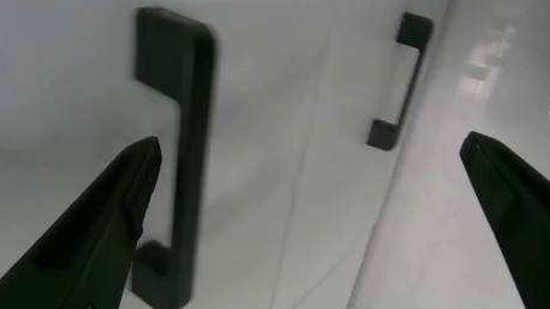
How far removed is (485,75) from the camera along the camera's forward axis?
42.4 cm

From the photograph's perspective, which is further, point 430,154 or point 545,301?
point 430,154

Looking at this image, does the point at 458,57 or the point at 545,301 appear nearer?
the point at 545,301

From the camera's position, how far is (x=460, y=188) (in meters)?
0.467

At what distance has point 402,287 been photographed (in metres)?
0.542

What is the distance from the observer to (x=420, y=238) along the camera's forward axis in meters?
0.509

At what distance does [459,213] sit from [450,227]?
22mm

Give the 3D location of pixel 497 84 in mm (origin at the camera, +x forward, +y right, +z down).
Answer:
(420, 236, -74)

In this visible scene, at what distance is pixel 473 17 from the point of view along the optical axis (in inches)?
16.48

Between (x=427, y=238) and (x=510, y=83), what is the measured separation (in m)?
0.210

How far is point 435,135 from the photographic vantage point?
0.467 m

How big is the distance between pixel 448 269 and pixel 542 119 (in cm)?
21.3

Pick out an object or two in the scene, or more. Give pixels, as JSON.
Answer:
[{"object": "black drawer handle", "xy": [189, 167]}]

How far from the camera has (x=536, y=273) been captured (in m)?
0.091

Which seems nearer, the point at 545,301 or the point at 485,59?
the point at 545,301

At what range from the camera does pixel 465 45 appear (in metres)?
0.428

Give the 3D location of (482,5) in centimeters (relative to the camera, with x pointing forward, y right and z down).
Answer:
(41.1, 21.4, -15.3)

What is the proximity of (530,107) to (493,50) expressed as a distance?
7.0 centimetres
